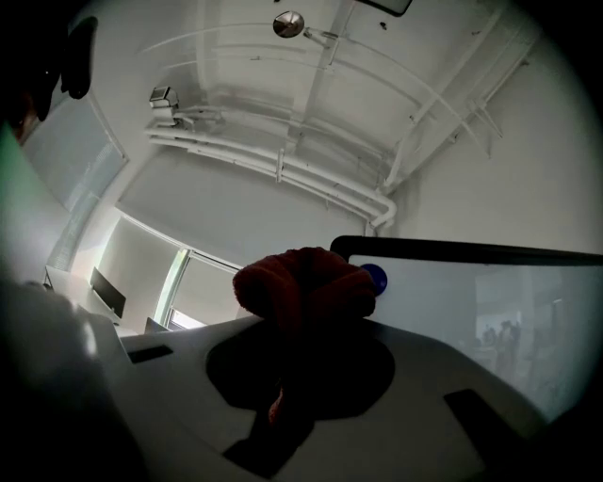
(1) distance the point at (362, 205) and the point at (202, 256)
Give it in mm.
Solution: Straight line: 1808 mm.
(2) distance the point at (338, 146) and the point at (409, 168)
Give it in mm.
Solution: Straight line: 973 mm.
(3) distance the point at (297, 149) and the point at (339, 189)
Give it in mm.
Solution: Straight line: 937 mm.
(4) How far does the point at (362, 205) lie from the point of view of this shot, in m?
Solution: I'd estimate 1.50 m.
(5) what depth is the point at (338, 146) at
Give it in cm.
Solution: Looks like 173 cm.
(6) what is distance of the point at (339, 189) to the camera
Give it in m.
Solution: About 1.48 m.
